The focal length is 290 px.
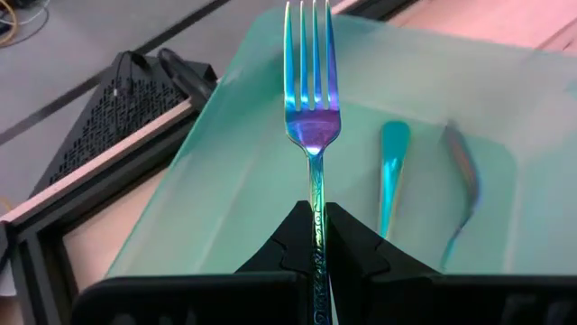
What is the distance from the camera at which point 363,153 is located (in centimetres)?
19.9

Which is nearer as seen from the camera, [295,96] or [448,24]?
[295,96]

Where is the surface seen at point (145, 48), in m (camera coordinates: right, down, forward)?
(-0.773, -0.619, 1.535)

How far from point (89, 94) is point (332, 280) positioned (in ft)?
5.831

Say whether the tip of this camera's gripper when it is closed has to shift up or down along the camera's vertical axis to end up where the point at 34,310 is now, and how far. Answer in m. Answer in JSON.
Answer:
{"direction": "down", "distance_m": 0.066}

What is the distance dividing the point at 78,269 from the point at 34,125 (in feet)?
5.620

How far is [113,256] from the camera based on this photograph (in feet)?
0.635

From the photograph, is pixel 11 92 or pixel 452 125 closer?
pixel 452 125

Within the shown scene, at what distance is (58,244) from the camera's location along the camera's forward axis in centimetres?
19.7

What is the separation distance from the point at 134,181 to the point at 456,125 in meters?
0.232

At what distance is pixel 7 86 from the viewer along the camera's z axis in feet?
5.176

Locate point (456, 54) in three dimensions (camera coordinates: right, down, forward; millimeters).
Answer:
(128, -85, 224)

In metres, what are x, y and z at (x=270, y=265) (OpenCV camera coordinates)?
(-0.004, 0.021, 0.061)

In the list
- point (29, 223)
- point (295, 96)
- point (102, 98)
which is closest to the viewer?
point (295, 96)

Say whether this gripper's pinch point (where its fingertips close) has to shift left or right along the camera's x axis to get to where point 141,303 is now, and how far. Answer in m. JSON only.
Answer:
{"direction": "left", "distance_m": 0.029}

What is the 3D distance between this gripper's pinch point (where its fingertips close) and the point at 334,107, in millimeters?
41

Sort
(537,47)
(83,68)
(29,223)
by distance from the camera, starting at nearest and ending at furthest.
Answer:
(29,223) → (537,47) → (83,68)

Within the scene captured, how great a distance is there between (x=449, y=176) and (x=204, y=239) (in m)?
0.163

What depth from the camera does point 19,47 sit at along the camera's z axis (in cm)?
169.3

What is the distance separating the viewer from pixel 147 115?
23.18 inches

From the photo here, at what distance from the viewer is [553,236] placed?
0.543 feet

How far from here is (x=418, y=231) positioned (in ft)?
0.572

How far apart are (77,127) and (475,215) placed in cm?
71.0

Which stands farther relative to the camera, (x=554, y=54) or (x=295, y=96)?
(x=554, y=54)

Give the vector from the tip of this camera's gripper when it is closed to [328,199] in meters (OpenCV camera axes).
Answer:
(0.014, 0.003, 0.079)

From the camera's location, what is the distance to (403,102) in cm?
21.4

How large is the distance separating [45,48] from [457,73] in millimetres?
2189
